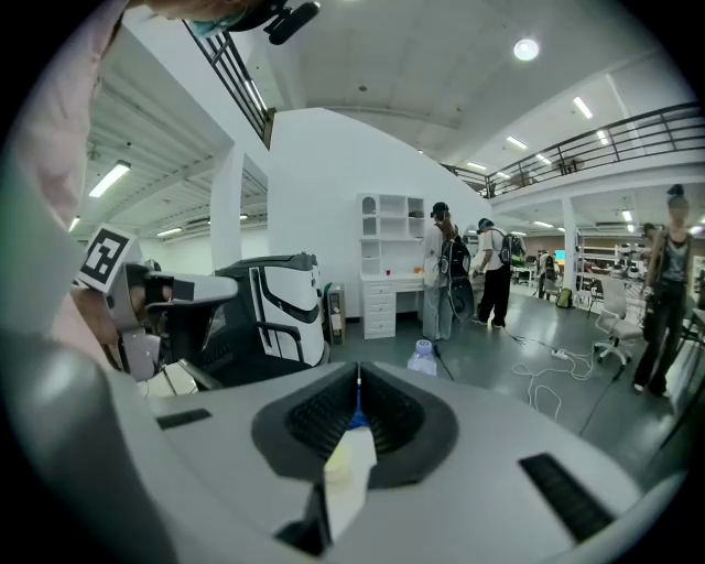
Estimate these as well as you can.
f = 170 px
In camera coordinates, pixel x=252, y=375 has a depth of 73.3 cm.
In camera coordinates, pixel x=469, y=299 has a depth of 169.4 cm.
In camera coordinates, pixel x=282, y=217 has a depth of 215.9 cm.
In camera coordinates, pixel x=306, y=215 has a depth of 219.1 cm.
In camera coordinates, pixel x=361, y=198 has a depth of 209.2 cm.
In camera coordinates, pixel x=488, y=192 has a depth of 419.1 cm.
